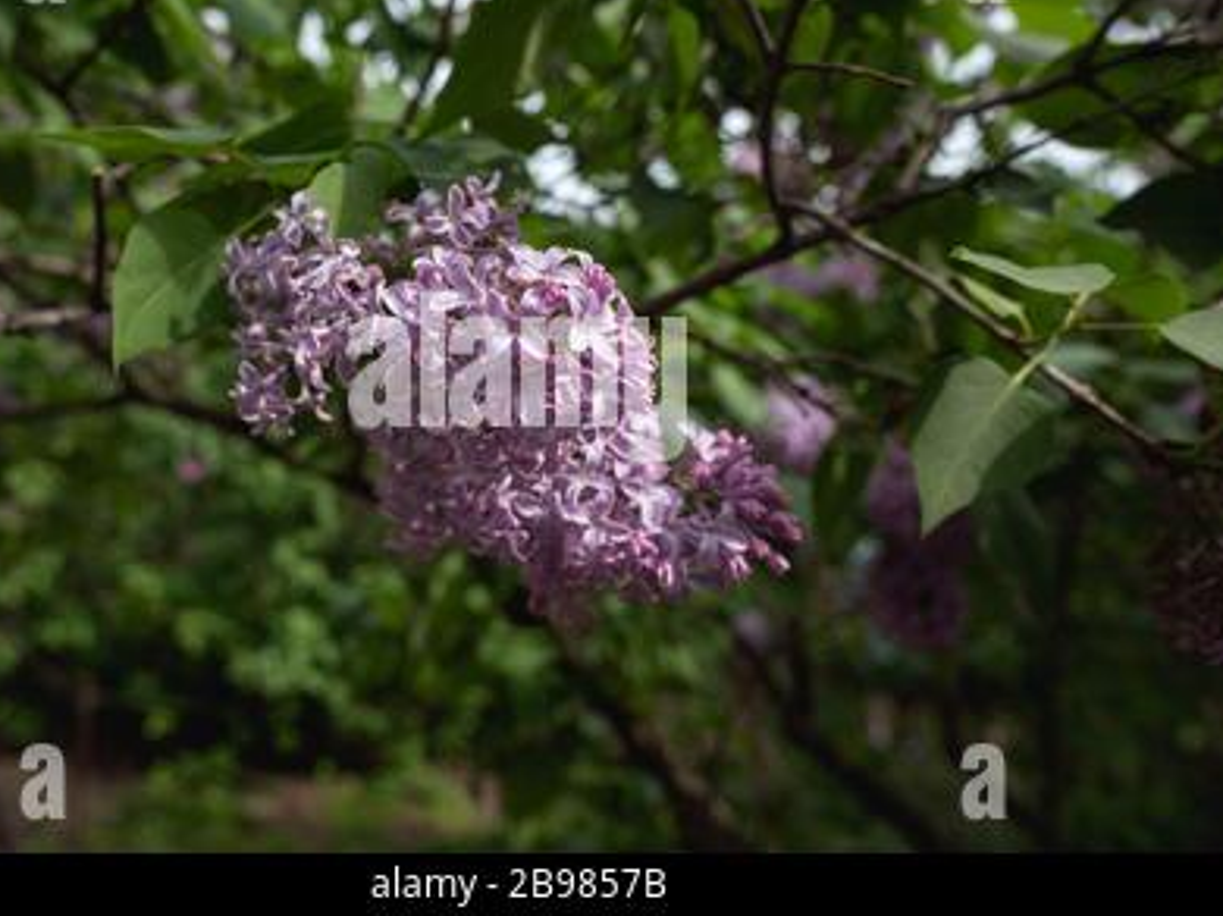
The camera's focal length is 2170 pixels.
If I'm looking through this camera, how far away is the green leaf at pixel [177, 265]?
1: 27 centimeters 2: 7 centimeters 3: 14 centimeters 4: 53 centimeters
4

